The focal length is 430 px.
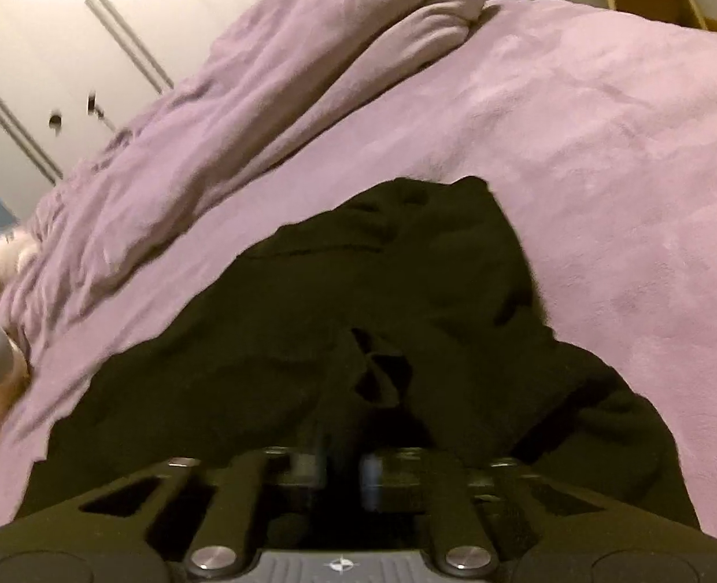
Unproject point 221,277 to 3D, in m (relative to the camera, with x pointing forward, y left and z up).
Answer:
(0.297, 0.098, 0.011)

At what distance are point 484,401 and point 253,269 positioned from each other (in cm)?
19.0

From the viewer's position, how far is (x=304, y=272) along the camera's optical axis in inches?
10.25

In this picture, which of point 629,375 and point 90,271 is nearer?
point 629,375

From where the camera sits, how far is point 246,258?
29.6 centimetres

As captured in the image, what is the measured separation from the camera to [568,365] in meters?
0.131

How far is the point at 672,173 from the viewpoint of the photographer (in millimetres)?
179

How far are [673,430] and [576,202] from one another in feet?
0.432

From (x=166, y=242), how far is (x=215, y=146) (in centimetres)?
15.1

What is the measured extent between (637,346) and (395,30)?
496 mm

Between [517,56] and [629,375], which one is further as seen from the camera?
[517,56]

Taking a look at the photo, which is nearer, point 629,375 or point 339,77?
point 629,375

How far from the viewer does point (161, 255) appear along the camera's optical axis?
1.738 ft

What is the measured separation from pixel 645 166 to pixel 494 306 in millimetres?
131

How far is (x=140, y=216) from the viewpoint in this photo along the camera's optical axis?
1.773 feet

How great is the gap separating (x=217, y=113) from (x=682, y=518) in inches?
25.26

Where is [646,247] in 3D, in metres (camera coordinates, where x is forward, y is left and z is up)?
(0.161, -0.128, 0.022)

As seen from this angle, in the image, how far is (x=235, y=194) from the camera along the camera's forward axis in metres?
0.516

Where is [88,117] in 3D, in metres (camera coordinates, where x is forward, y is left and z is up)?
(1.743, 1.343, 0.916)

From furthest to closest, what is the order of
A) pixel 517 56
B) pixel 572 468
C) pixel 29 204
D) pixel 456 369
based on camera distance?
1. pixel 29 204
2. pixel 517 56
3. pixel 456 369
4. pixel 572 468

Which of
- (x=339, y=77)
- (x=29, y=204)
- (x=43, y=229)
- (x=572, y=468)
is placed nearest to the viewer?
(x=572, y=468)

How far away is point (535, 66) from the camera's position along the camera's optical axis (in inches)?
12.85

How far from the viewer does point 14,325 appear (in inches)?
24.07
